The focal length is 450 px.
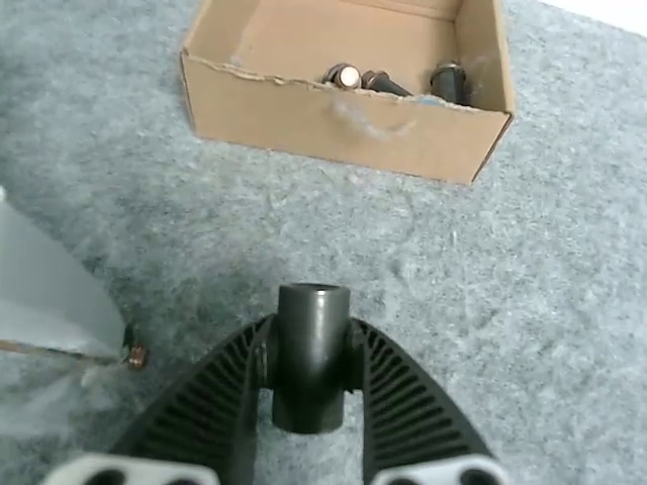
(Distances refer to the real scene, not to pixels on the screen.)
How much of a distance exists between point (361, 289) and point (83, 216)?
0.419 feet

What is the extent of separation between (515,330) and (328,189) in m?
0.109

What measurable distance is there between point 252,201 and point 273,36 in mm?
131

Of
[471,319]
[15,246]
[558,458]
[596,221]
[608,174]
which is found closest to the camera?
[15,246]

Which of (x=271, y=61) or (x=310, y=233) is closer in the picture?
(x=310, y=233)

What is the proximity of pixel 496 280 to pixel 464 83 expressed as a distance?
0.121 meters

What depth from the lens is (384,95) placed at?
200 millimetres

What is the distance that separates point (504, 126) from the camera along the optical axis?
21.1cm

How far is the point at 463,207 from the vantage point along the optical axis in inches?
9.26

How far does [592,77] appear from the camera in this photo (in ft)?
1.034

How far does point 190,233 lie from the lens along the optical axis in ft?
0.674

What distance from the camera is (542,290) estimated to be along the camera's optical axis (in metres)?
0.213

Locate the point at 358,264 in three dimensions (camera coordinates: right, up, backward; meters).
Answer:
(0.010, -0.010, -0.208)

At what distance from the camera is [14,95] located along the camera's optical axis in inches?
9.34

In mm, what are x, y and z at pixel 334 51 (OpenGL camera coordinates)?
(-1, 122, -290)

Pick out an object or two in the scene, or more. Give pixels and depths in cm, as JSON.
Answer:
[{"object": "black sleeve", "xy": [311, 377], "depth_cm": 11.7}]

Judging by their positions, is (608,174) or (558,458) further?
(608,174)

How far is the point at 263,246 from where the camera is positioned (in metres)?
0.207
